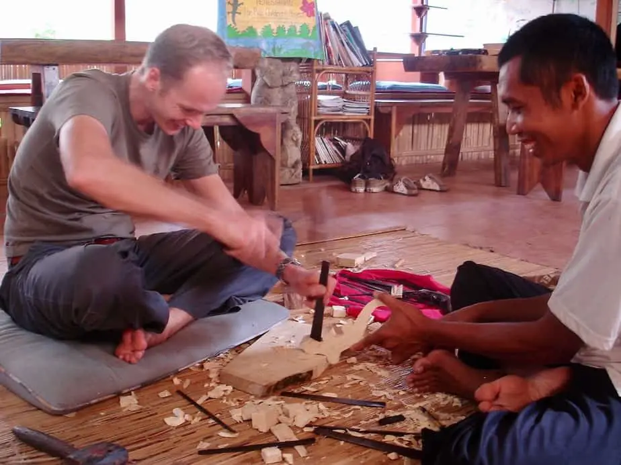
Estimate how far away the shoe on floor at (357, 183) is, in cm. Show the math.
Edges: (359, 173), (359, 193)
Actual size ≈ 14.3 cm
Size in pixels = 193 - 173 = 20 px
Focal length ≈ 700 px
Depth = focal length · actual size / size in pixels = 700 · 14.3 / 20 = 500.5 cm
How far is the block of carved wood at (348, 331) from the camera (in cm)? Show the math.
Edges: (302, 349), (383, 303)
Actual size ≈ 26.0 cm
Size in pixels = √((383 - 302)² + (349 - 303)²) = 93 px
Depth = focal length · actual size / size in pixels = 700 · 26.0 / 93 = 195.7 cm
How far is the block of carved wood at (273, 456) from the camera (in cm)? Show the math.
Edges: (261, 455), (282, 455)
Actual size ≈ 4.3 cm
Size in pixels = 282 - 261 = 21 px
Depth = focal length · actual size / size in pixels = 700 · 4.3 / 21 = 143.3 cm
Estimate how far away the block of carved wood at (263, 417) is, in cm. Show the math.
Edges: (250, 417), (279, 417)
Actual size ≈ 6.3 cm
Size in pixels = 279 - 250 = 29 px
Depth = focal length · actual size / size in pixels = 700 · 6.3 / 29 = 152.1 cm
